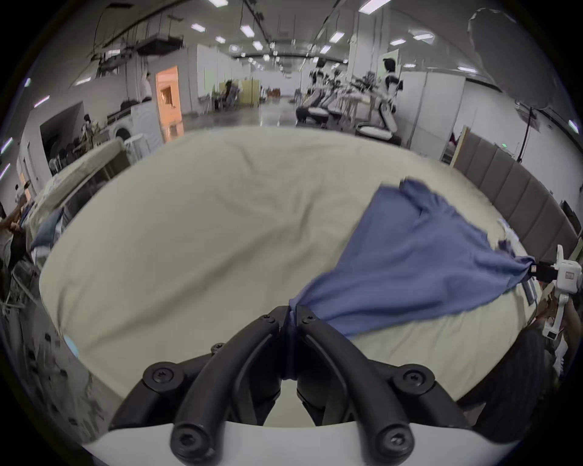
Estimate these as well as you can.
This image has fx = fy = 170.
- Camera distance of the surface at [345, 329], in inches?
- The surface at [345, 329] sits about 5.8 in away.
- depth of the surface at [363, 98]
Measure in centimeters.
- The depth is 270.0 cm.
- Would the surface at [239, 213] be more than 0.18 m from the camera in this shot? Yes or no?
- yes
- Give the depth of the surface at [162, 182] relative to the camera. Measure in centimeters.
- I'd say 38.2 cm.
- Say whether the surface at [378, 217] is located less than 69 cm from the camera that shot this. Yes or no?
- yes
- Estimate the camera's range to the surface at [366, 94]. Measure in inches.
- The depth is 76.4 in.
